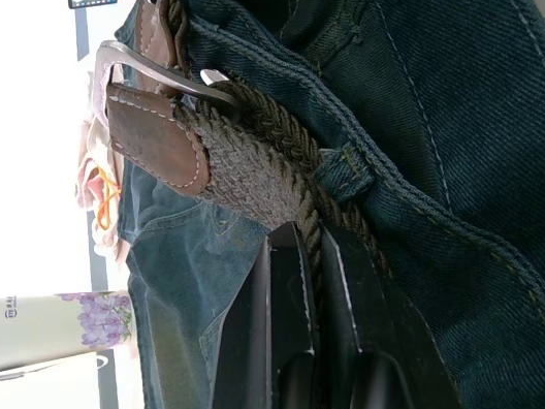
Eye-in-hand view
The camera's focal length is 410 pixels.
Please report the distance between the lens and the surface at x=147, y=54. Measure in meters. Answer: 0.137 m
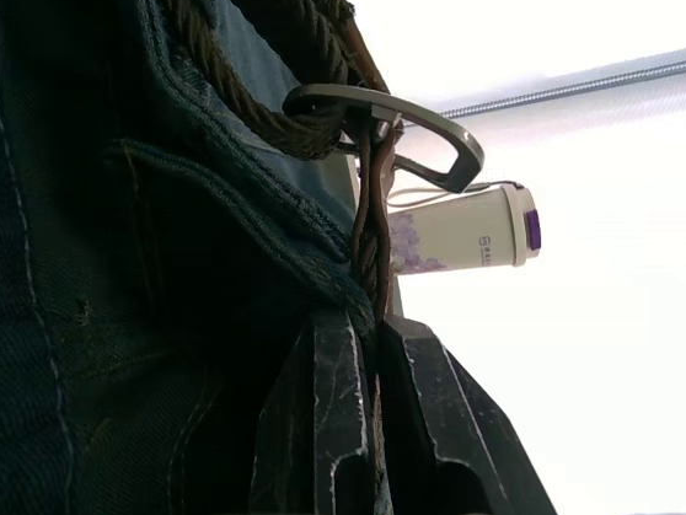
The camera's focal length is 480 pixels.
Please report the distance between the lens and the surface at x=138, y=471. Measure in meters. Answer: 0.083 m
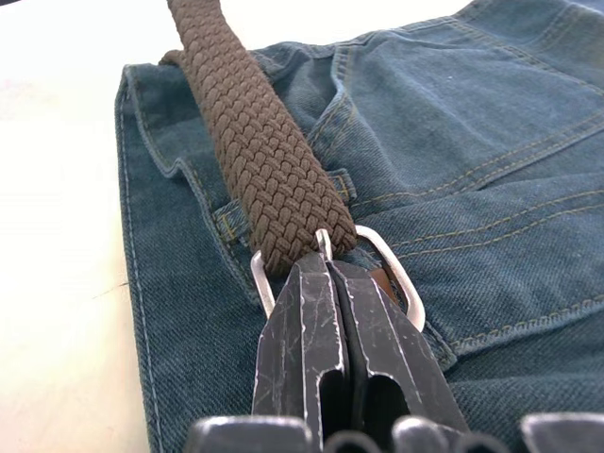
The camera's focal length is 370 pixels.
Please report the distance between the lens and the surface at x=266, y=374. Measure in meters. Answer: 0.060 m
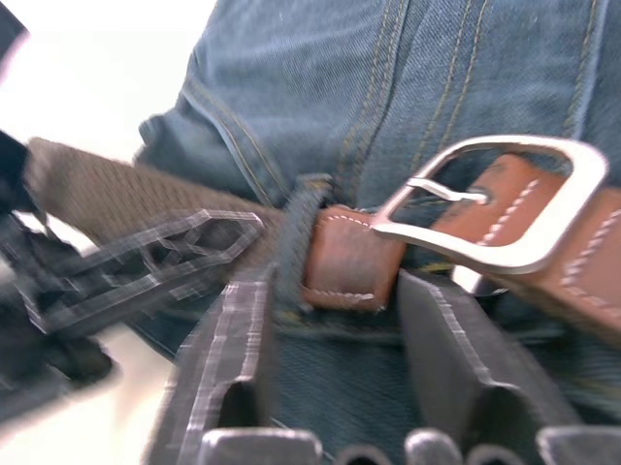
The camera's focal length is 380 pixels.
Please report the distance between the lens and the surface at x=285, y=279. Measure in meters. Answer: 0.109 m
